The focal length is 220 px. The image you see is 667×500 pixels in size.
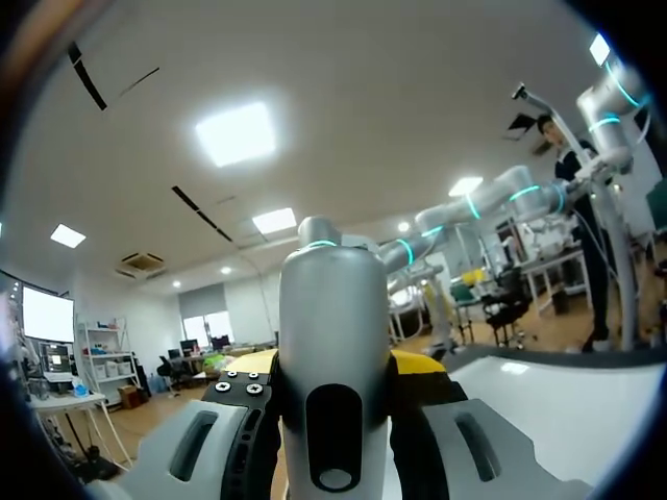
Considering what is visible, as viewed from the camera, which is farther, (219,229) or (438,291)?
(219,229)

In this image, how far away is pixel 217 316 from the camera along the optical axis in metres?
4.494

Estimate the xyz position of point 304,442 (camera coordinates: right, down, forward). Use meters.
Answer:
(-0.015, 0.080, 0.070)

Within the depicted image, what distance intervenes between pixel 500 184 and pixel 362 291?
28.76 inches

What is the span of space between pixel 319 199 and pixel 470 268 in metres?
3.722

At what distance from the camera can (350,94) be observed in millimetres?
1518

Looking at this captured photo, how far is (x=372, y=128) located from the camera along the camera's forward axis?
6.563ft

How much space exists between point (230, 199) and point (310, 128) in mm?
1303

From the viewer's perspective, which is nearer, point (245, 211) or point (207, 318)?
point (245, 211)

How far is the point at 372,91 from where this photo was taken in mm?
1518

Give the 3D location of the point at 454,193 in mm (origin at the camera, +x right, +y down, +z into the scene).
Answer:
(2471, -1369, 4093)

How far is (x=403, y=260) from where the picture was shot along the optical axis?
655 millimetres

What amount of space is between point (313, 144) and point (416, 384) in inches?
90.94

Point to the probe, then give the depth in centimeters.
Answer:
(334, 365), 7.7 centimeters

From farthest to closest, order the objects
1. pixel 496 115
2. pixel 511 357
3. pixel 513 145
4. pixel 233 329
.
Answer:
pixel 233 329
pixel 513 145
pixel 496 115
pixel 511 357

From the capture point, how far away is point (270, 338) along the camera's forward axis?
4470 millimetres

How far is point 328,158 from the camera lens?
91.31 inches

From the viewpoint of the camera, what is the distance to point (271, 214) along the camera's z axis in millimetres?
3065
